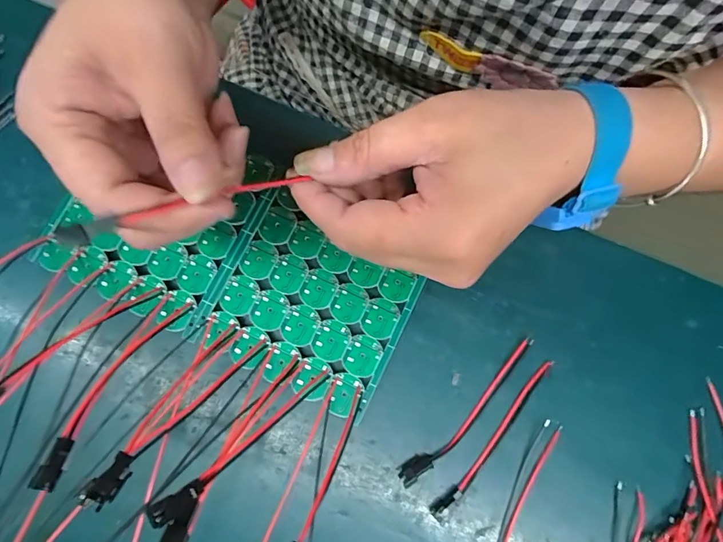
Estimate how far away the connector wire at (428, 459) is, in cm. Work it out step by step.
Edge pixels: (531, 342), (400, 478)
Actual size ≈ 10.0 cm
Size in pixels = sqrt((531 - 400)^2 + (478 - 342)^2) = 189 px
Focal length ≈ 430 px
Depth = focal length * actual size / size in pixels = 430 * 10.0 / 189 = 22.8 cm
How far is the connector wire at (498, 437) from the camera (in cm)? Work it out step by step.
Edge pixels: (553, 362), (433, 515)
Actual size ≈ 10.3 cm
Size in pixels = sqrt((553 - 433)^2 + (515 - 362)^2) = 194 px
Depth = focal length * actual size / size in pixels = 430 * 10.3 / 194 = 22.8 cm
